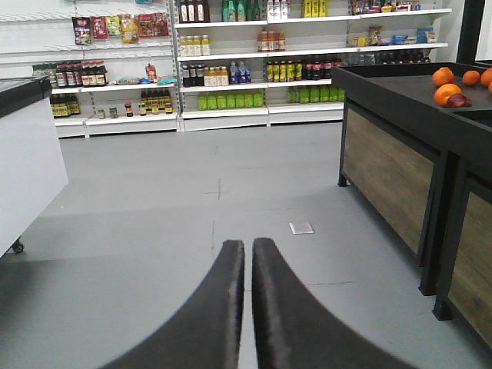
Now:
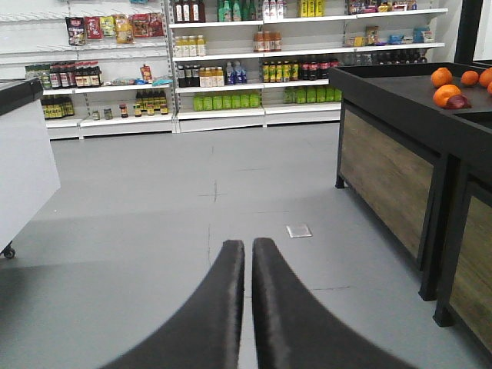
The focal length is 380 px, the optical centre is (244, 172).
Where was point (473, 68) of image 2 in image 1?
[475, 68]
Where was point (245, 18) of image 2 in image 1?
[249, 18]
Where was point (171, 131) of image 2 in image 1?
[175, 130]
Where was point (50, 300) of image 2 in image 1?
[58, 293]
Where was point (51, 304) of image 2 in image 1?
[59, 297]
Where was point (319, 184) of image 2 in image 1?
[322, 183]
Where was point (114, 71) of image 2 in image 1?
[119, 70]
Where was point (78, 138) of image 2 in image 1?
[83, 137]
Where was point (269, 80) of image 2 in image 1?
[273, 79]
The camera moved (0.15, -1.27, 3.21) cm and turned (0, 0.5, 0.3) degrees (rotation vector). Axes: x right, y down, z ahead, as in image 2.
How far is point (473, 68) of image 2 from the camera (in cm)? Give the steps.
Match in image 1: (475, 68)
Lens distortion: small
With the camera's turn undone = (475, 68) rotated by (0, -0.5, -0.3) degrees = (470, 67)
Disparity in x = 470 − 473 = -3 px, too small to triangulate
Depth ≈ 200.0 cm
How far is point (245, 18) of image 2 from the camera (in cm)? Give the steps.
Match in image 1: (249, 18)
Lens distortion: small
With the camera's turn undone = (249, 18) rotated by (0, -0.5, -0.3) degrees = (245, 18)
Disparity in x = 245 − 245 = 0 px, too small to triangulate
Depth ≈ 378.4 cm
